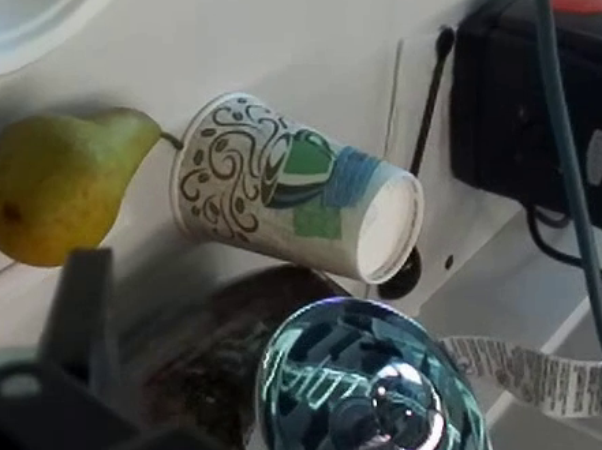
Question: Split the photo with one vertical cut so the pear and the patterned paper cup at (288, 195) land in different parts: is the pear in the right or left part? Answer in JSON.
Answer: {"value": "left"}

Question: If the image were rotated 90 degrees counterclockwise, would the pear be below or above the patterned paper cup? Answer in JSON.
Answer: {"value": "below"}

